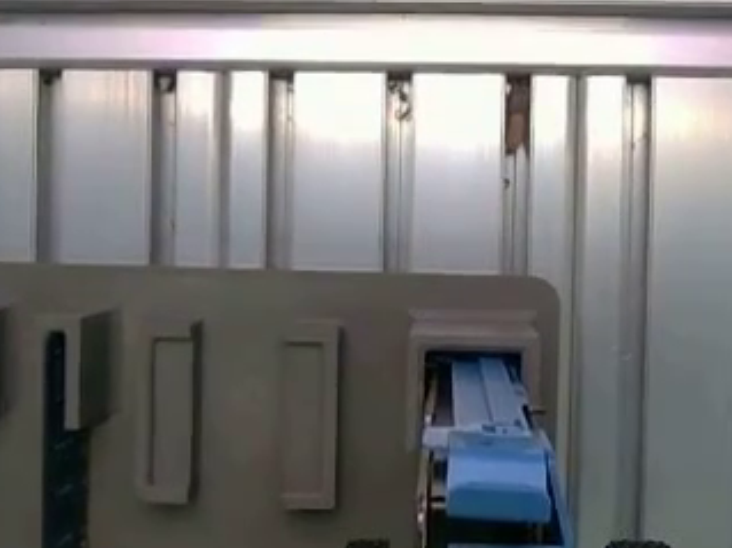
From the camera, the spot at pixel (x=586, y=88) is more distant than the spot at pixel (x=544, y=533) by 5.5 inches.
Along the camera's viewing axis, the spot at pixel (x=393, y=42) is 11.9 inches out.
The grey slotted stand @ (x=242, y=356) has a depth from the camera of 12.0 inches.
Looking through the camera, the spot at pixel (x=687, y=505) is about 11.8 inches away.
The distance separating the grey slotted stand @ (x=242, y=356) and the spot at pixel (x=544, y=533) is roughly 6.5 inches.
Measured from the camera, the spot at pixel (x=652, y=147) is 11.6 inches away.
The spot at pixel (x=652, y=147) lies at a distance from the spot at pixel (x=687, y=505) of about 4.7 inches.
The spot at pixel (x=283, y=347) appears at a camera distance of 11.7 inches.
